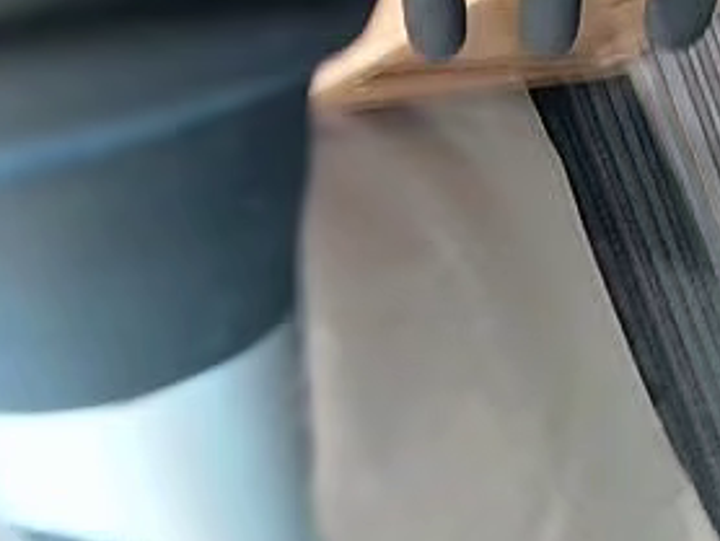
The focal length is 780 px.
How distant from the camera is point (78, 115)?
64 millimetres

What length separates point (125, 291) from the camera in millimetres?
94

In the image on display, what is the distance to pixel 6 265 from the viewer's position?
0.294ft

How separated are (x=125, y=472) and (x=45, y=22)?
6.9 cm

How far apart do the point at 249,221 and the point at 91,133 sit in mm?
32

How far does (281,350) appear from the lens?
0.380 ft

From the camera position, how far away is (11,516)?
0.396ft

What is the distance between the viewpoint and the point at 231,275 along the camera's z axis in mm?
100

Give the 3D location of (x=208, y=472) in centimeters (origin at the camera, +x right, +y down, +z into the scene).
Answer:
(-2.0, 2.8, 11.6)

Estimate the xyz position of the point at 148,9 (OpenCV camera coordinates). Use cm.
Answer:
(-1.5, -2.0, 6.1)

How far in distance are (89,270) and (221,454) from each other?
0.04 meters

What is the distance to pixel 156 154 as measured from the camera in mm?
80

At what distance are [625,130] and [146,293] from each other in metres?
0.63

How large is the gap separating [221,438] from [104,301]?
0.03 metres

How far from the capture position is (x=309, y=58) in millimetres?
71

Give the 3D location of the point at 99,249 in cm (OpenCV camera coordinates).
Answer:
(-2.7, -0.2, 9.0)

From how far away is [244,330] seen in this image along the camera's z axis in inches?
4.17
